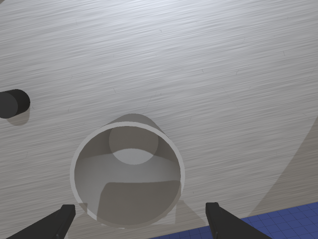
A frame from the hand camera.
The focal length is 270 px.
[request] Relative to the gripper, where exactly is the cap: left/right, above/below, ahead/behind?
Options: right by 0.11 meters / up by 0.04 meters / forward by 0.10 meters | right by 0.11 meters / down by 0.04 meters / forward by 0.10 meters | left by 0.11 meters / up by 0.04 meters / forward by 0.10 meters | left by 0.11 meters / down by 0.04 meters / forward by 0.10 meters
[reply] left by 0.11 meters / up by 0.04 meters / forward by 0.10 meters
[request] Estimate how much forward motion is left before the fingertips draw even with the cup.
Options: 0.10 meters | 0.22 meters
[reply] 0.10 meters
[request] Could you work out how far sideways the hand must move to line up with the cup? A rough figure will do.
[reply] Left by 0.02 meters
